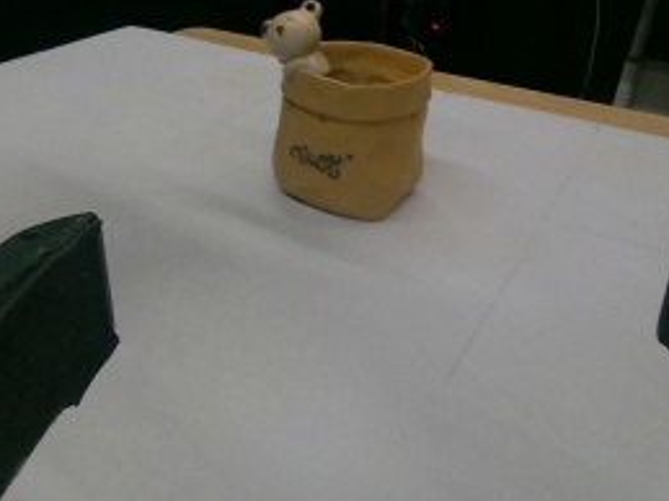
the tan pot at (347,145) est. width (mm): 74
